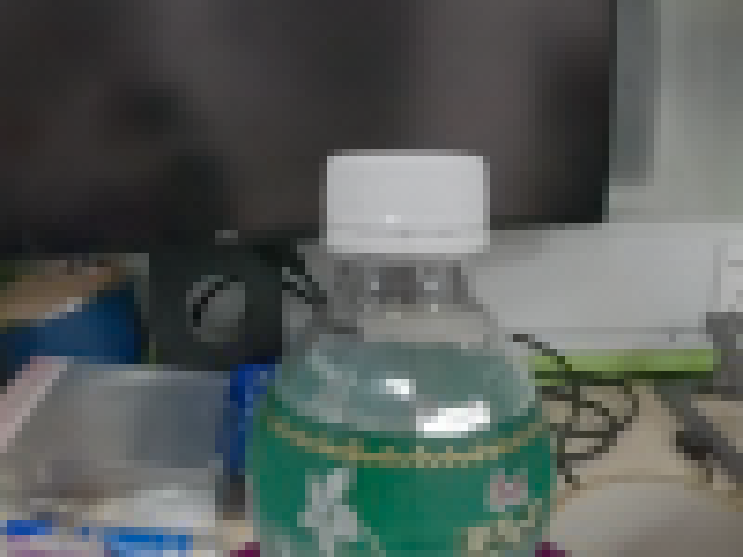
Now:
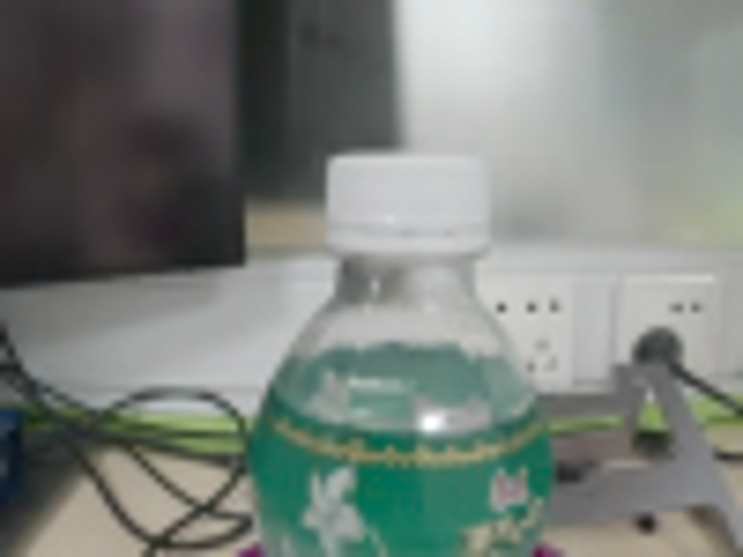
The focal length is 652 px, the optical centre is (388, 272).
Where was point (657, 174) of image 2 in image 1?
out of view
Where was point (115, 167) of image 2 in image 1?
[518, 132]
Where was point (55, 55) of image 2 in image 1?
[475, 25]
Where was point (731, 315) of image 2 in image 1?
out of view
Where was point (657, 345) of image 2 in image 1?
out of view
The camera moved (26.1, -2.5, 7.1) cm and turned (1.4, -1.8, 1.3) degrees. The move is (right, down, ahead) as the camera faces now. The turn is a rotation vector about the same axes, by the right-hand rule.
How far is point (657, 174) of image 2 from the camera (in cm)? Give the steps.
Same point in image 1: out of view, so can't triangulate
Depth by eye ≈ 45.6 cm
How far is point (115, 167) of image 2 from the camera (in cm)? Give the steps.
Same point in image 1: (518, 132)
Lens distortion: too large to triangulate
Depth by eye ≈ 35.8 cm
